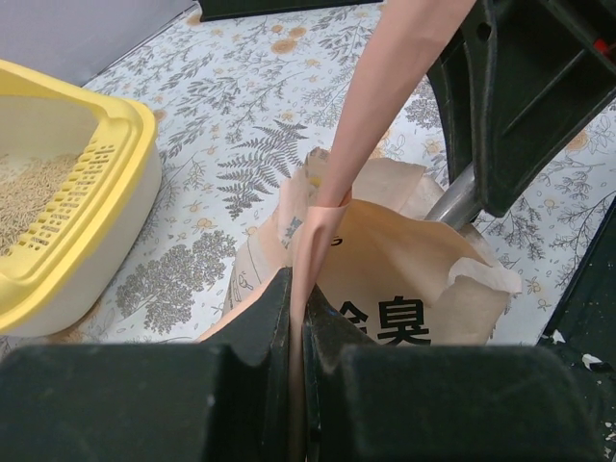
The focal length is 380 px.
Input: Tell me how far it is between pixel (289, 126) and pixel (25, 335). (Unit: metres)
Output: 0.354
Input: Tell me how far it is between pixel (256, 46) and pixel (295, 344). (Unit: metres)
Output: 0.590
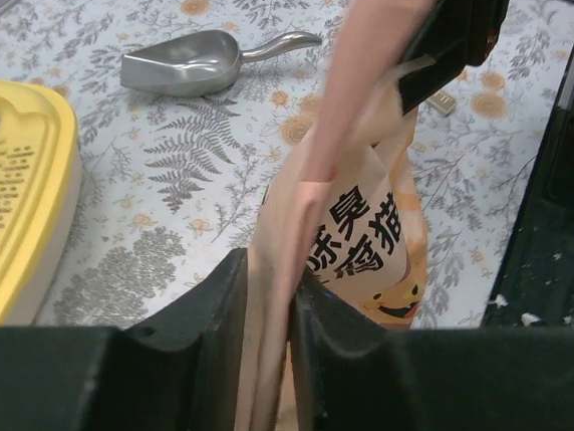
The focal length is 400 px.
Input: Tell me how far it is between pixel (478, 211) and pixel (134, 294). (Unit: metres)
Output: 0.340
Input: Tell me how far it is between pixel (277, 49) and pixel (223, 362). (Unit: metres)
Output: 0.427
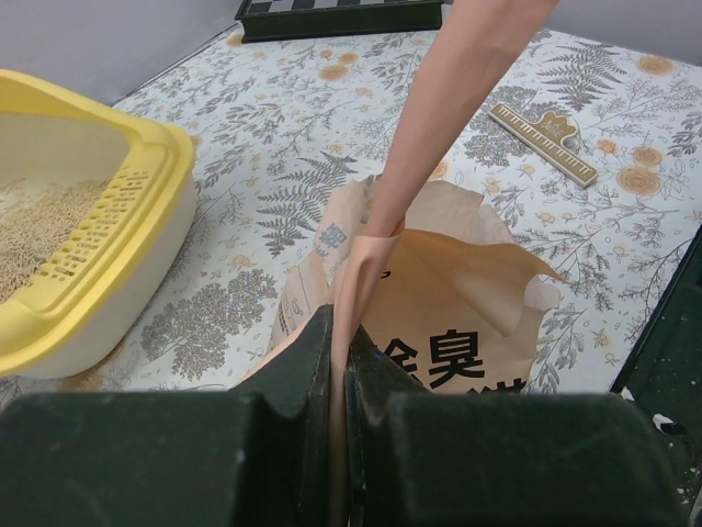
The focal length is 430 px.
Input: Tell me how far it is between pixel (112, 47) and pixel (618, 33). (Unit: metres)
Output: 0.725
Input: Tell me how far it is between pixel (555, 146) and pixel (416, 31). (Unit: metres)
Output: 0.321
